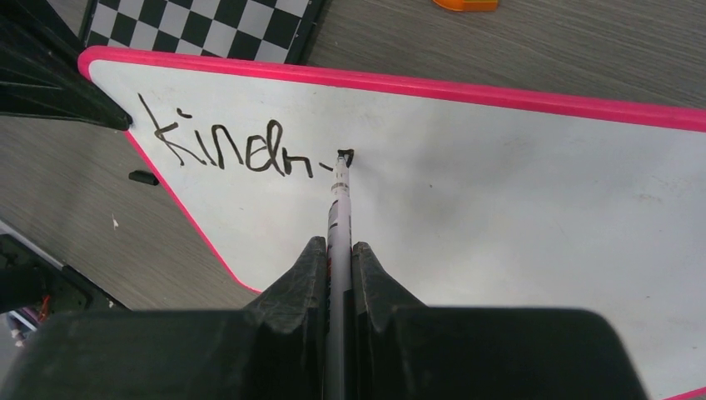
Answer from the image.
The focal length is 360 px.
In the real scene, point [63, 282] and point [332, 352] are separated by 611 mm, point to point.
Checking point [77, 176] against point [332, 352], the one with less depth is point [332, 352].
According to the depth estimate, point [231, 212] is 272 mm from the camera.
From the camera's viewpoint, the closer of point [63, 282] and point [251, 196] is point [251, 196].
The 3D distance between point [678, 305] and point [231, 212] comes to 285 mm.
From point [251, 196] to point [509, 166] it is 163 mm.
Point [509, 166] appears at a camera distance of 157 mm.
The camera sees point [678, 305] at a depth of 195 mm.
